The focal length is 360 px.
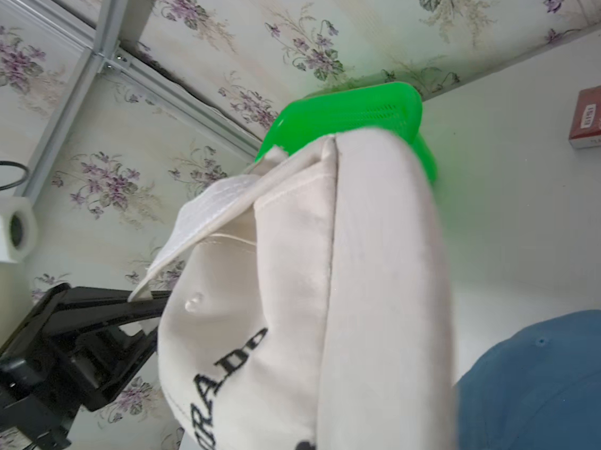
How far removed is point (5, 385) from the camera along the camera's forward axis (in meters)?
0.208

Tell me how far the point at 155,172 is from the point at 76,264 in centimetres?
22.5

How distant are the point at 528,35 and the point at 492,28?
0.131 ft

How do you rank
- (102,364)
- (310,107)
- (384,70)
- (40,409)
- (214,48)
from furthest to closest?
1. (214,48)
2. (310,107)
3. (384,70)
4. (102,364)
5. (40,409)

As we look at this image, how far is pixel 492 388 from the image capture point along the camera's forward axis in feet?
0.632

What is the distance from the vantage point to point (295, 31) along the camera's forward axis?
554mm

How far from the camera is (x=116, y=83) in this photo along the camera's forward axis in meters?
0.740

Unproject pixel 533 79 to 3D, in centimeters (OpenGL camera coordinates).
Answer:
(24.9, 14.4, -38.3)

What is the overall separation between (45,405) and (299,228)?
0.681 feet

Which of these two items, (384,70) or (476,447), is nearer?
(476,447)

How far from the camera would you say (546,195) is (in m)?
0.321

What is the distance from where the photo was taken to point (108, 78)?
0.732 meters

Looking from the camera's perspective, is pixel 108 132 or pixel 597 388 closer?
pixel 597 388

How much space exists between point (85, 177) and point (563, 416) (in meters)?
0.775

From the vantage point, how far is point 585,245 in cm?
27.8

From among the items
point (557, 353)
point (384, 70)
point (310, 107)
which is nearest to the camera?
point (557, 353)

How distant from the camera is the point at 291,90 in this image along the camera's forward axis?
2.196 feet

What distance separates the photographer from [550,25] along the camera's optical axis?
0.397 metres

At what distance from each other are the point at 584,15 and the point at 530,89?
8.6 centimetres

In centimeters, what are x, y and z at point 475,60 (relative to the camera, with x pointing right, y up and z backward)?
(22.8, 19.6, -46.9)

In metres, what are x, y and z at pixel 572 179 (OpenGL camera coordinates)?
(0.240, 0.037, -0.308)

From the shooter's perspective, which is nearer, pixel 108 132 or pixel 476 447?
pixel 476 447

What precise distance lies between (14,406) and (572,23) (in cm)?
57.5
